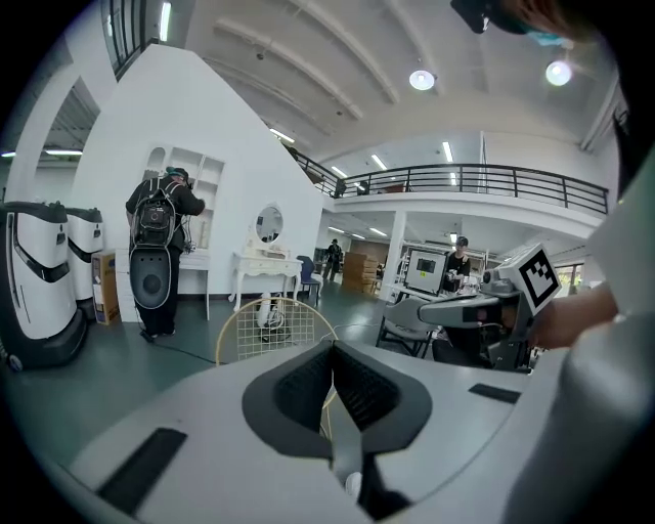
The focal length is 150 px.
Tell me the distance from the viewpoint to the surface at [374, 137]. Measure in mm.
Roughly 4154 millimeters.

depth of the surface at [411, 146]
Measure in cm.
Roughly 440.8 centimeters.

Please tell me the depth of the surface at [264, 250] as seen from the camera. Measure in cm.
Roughly 220.6 centimeters.

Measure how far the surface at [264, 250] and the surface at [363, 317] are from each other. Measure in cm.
Roughly 192.7 centimeters.

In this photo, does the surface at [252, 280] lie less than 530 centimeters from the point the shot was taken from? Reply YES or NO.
YES.

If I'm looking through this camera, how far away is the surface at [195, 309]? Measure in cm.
Roughly 149.6 centimeters.

